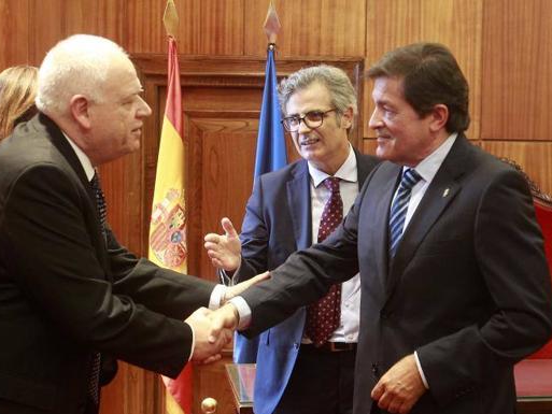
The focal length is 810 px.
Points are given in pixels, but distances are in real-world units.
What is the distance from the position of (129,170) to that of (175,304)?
214 cm

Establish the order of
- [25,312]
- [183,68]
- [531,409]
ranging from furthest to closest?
[183,68] > [531,409] > [25,312]

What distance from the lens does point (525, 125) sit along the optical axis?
487cm

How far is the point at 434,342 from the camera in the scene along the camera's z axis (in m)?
2.06

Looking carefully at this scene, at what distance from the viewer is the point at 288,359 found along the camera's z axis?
2857mm

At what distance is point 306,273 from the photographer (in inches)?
104

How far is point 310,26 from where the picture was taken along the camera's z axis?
186 inches

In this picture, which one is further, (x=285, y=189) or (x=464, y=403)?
(x=285, y=189)

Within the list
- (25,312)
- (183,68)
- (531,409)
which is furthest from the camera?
(183,68)

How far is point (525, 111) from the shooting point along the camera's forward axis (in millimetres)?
4863

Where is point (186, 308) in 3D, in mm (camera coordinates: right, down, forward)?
(-296, 335, 2691)

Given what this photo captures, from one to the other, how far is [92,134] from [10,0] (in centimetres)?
230

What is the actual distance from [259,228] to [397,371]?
3.82 feet

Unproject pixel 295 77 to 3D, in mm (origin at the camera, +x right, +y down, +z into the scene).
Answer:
(77, -511, 3225)

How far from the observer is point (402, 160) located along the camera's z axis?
7.44 ft

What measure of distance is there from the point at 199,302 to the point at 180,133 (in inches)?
67.5

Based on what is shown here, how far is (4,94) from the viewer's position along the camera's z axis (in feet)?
9.22

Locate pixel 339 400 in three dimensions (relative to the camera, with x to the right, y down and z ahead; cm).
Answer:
(22, 66, 278)

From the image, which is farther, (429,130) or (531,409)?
(531,409)

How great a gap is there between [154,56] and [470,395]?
314cm

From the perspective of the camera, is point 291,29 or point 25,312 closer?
point 25,312

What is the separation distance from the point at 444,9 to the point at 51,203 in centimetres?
341

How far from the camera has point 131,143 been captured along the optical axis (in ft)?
7.44
